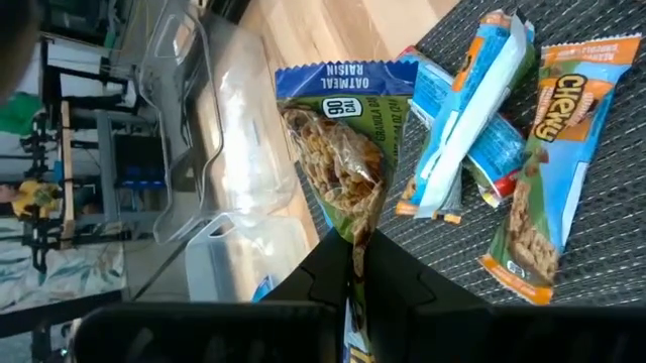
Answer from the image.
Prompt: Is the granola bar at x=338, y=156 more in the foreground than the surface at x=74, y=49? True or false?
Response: true

